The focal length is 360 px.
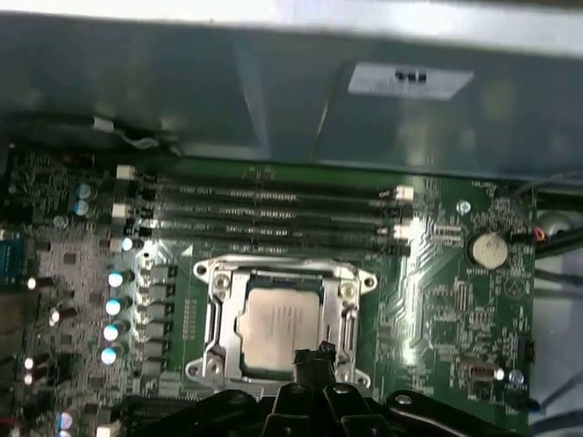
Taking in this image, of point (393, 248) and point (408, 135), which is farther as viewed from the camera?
point (393, 248)

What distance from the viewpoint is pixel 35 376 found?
0.19 m

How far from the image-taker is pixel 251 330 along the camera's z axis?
0.644 feet

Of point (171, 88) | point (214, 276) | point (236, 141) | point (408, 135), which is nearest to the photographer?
point (171, 88)

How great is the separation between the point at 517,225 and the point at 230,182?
0.553 ft

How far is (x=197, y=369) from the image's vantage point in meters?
0.20

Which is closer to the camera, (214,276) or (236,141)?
(236,141)

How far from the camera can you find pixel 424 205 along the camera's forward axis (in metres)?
0.21

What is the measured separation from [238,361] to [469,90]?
167mm

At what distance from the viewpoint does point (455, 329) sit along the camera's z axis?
206 millimetres

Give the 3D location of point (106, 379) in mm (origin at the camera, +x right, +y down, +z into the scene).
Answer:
(-103, 87, 201)

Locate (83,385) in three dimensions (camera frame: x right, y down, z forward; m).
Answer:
(-0.116, 0.091, 0.201)

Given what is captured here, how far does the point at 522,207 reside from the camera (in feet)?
0.68

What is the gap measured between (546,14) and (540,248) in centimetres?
20.4

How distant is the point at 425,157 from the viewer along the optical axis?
179mm

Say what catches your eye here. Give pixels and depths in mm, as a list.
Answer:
- green motherboard (437, 301): 206 mm
- cpu (281, 320): 196 mm

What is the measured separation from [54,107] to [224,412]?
13.3cm

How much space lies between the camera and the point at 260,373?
0.20 metres
